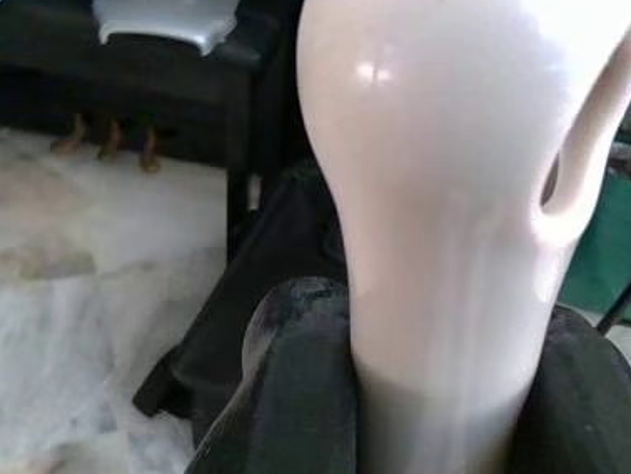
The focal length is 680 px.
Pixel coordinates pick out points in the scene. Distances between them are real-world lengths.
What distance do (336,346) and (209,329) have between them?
725 millimetres

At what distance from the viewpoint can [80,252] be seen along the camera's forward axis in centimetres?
115.7

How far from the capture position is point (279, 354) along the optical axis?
72 mm

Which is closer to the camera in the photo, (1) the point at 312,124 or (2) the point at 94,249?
(1) the point at 312,124

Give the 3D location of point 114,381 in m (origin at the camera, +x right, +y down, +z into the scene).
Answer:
(-0.284, 0.206, 0.978)

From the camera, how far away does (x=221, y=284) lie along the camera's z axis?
0.841m

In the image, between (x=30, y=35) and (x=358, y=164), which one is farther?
(x=30, y=35)

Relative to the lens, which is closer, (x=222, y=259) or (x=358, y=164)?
(x=358, y=164)

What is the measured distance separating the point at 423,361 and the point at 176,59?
0.827 metres

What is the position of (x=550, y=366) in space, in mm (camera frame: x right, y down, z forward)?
(26, 14, 72)

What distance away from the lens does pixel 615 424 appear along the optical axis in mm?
61

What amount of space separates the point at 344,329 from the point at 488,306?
0.065ft

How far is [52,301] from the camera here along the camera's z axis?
1075mm

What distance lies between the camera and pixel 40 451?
0.894 m

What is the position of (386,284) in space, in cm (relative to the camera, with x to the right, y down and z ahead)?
(0.7, 0.5, 6.6)

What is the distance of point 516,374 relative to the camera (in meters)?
0.069

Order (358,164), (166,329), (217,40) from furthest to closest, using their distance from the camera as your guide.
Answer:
(166,329) > (217,40) > (358,164)

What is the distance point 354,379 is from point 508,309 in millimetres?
21

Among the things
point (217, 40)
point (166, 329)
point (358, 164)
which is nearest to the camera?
point (358, 164)

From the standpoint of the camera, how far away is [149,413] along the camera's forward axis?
3.066 ft

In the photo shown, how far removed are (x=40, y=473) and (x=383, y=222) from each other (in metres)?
0.937

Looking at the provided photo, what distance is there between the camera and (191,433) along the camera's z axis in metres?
0.928
